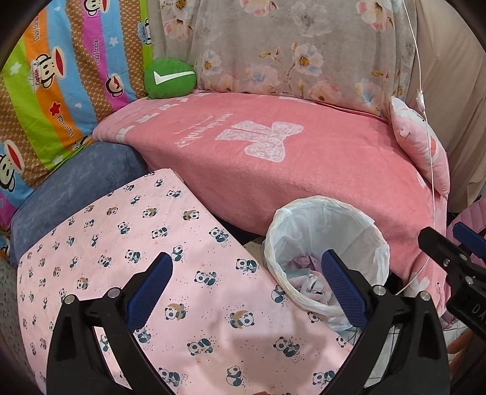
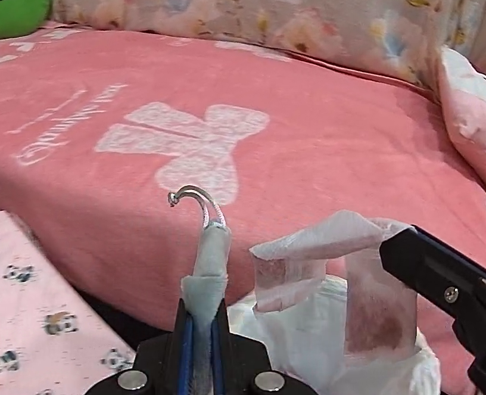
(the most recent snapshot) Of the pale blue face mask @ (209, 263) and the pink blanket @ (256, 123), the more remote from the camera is the pink blanket.
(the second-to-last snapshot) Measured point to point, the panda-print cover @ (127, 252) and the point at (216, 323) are 21.4 cm apart.
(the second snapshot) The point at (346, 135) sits 63.2 cm from the camera.
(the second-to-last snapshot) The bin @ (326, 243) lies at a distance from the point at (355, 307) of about 41.2 cm.
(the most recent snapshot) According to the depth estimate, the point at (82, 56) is 74.5 cm from the camera.
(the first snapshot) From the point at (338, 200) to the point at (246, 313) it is 29.3 cm.
